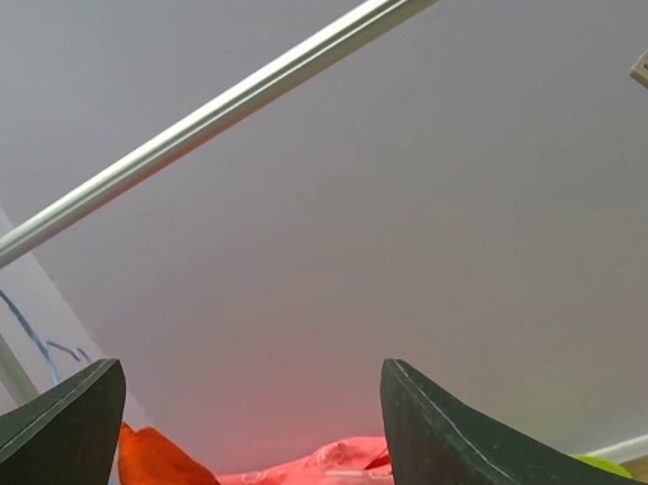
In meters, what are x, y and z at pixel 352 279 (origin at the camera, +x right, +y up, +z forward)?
(0.034, -0.045, 0.718)

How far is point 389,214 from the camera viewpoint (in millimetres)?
695

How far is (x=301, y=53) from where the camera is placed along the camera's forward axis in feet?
1.140

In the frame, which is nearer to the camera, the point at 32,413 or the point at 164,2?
the point at 32,413

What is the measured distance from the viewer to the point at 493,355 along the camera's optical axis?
72.7cm

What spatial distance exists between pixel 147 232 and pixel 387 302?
305mm

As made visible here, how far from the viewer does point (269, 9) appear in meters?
0.643

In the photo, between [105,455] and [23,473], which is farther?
[105,455]

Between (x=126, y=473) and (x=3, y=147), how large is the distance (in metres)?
0.439

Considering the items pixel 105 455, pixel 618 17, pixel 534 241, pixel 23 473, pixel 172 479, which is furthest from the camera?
pixel 534 241

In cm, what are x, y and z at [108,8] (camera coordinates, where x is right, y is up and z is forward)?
(-23.5, 25.5, 65.2)

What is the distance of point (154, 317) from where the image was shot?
2.458ft

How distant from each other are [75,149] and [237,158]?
19.6 cm

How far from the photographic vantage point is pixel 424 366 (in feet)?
2.422

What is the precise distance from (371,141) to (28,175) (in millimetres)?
414

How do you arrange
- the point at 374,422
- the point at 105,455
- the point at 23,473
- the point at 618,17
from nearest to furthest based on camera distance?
the point at 23,473 → the point at 105,455 → the point at 618,17 → the point at 374,422

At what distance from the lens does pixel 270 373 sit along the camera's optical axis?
75.7cm

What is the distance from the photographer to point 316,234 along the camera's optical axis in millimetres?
707

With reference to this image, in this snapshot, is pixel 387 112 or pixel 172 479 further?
pixel 387 112

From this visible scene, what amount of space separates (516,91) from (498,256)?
0.589ft

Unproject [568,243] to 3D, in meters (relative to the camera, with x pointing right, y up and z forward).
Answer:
(0.272, -0.002, 0.688)

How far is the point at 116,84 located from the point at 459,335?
49.7 cm

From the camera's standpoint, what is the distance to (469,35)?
641 mm
